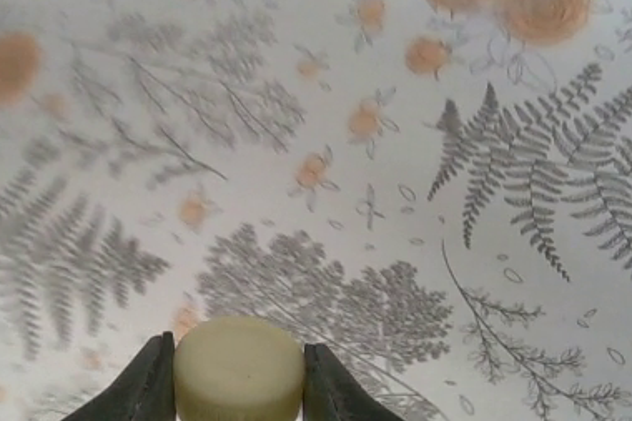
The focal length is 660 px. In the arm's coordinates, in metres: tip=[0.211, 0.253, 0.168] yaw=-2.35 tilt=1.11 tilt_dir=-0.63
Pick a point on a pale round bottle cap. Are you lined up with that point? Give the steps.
Pale round bottle cap: at (238, 365)
Spot straight below the gripper: (243, 356)
Error right in the picture: about 0.002 m
Error up in the picture: about -0.004 m
Picture right, in the arm's axes = (cos(yaw), sin(yaw)) = (cos(-2.35), sin(-2.35)) = (-0.703, -0.711)
Picture up, in the arm's axes = (-sin(yaw), cos(yaw)) = (0.711, -0.703)
Move = error right * picture right + error up * picture up = 0.002 * (-0.703, -0.711) + (-0.004) * (0.711, -0.703) = (-0.004, 0.001) m
Goal = tip + move = (0.211, 0.253) + (-0.004, 0.001) = (0.207, 0.254) m
Length of the move = sqrt((-0.004)^2 + 0.001^2) = 0.004 m
Lined up (within 0.02 m)? 0.004 < 0.02, so yes
